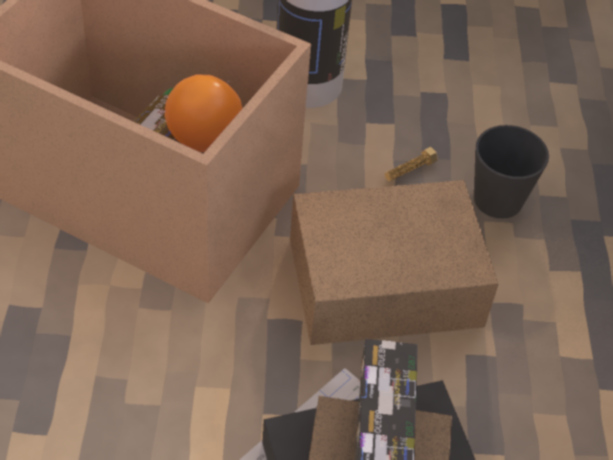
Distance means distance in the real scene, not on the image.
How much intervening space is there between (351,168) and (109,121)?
370 mm

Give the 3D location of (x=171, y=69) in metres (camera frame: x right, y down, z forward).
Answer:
(-0.153, -0.183, 1.288)

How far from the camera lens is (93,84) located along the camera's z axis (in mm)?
1384

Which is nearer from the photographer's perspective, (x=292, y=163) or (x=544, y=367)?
(x=544, y=367)

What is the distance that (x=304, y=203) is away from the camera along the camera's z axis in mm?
1211

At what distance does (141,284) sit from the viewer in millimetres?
1229

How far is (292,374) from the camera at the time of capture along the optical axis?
116.7cm

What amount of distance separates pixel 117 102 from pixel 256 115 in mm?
333

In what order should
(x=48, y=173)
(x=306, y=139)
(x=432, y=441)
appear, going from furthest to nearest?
1. (x=306, y=139)
2. (x=48, y=173)
3. (x=432, y=441)

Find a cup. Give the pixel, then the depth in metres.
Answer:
(510, 160), 1.328 metres

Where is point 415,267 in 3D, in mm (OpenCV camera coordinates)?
(112, 39, 1165)

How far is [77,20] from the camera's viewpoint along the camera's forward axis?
1297 mm

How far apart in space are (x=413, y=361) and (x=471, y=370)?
181 millimetres

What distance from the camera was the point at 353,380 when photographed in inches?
45.34

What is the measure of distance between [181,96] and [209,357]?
0.271 metres

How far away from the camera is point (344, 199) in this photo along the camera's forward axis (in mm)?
1218

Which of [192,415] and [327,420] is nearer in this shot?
[327,420]

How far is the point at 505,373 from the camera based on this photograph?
1.184m

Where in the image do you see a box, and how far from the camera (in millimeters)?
(390,262), 1168 millimeters
